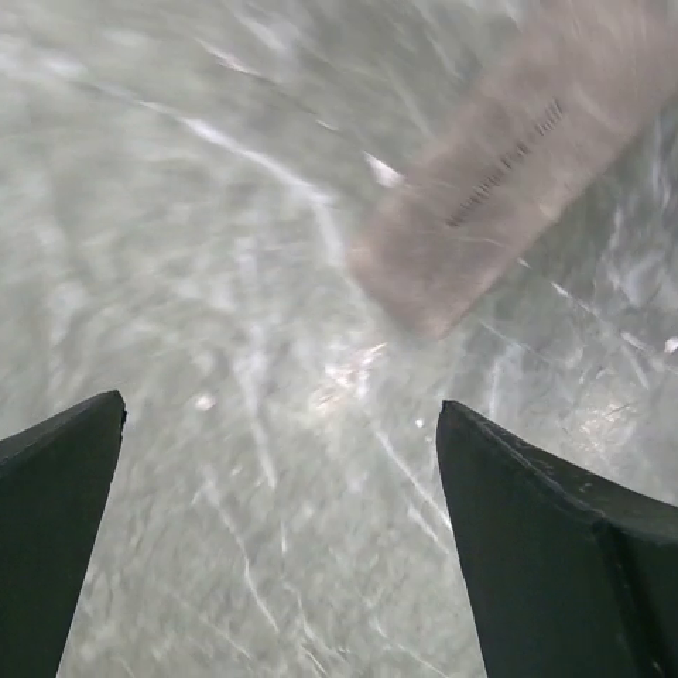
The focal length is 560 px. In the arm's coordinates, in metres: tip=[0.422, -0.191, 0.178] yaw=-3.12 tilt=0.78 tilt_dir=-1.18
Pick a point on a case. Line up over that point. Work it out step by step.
Case: at (528, 156)
Going straight down, the gripper lands at: (396, 328)
Error right in the picture ~ 0.062 m
Error up in the picture ~ 0.084 m
Picture right, in the arm's axes = (cos(yaw), sin(yaw)) = (cos(-3.12), sin(-3.12)) = (-1.000, -0.022)
Picture up, in the arm's axes = (-sin(yaw), cos(yaw)) = (0.022, -1.000)
Move = error right * picture right + error up * picture up = 0.062 * (-1.000, -0.022) + 0.084 * (0.022, -1.000) = (-0.060, -0.085) m
Goal = tip + move = (0.422, -0.191) + (-0.060, -0.085) = (0.362, -0.276) m
Distance to move = sqrt((-0.060)**2 + (-0.085)**2) = 0.104 m
Lined up before moving (within 0.02 m)? 0.104 >= 0.02, so no
